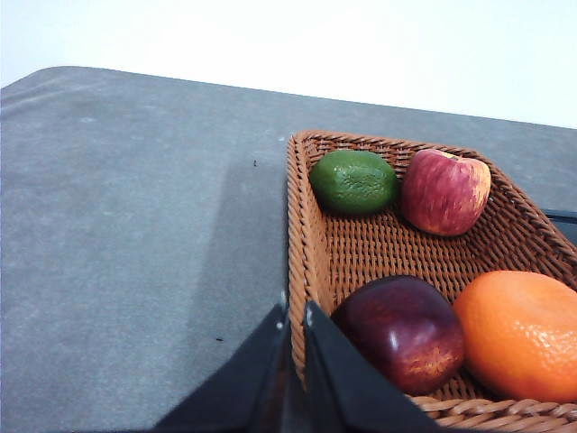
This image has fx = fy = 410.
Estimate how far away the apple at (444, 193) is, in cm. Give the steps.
Real size ≈ 6.8 cm
Opposite edges: (402, 184), (485, 203)
Size in pixels = sqrt((485 - 402)^2 + (203 - 184)^2) = 85 px
Depth = focal length * real size / size in pixels = 410 * 6.8 / 85 = 32.8 cm
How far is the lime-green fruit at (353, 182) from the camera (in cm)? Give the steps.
Real size ≈ 5.6 cm
Opposite edges: (353, 151), (353, 215)
Size in pixels = 215 - 151 = 64 px
Depth = focal length * real size / size in pixels = 410 * 5.6 / 64 = 35.9 cm
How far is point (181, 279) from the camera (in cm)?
29.7
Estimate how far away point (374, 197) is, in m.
0.352
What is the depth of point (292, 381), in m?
0.237
